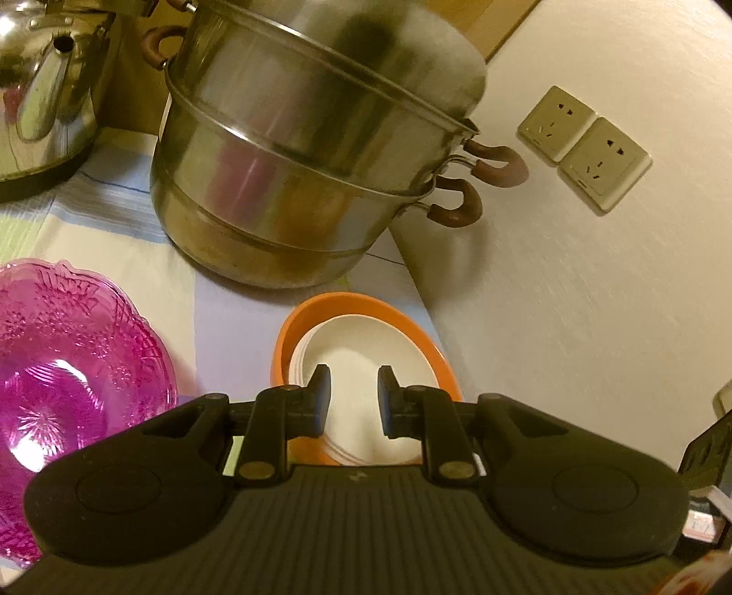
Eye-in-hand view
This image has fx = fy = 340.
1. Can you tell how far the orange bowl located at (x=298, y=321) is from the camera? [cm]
~22.3cm
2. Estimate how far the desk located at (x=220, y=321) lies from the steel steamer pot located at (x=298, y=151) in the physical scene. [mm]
~158mm
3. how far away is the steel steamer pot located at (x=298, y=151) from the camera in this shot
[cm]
~20.3cm
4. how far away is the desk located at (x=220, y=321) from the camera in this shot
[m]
~0.277m
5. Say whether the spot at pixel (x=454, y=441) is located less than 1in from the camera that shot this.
nope
